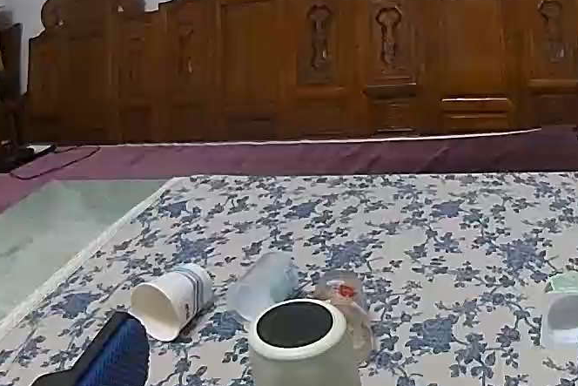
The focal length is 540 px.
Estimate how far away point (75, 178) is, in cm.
149.4
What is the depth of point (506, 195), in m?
0.849
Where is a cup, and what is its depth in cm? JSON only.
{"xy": [171, 300], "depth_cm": 54.0}
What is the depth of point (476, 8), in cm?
152.1
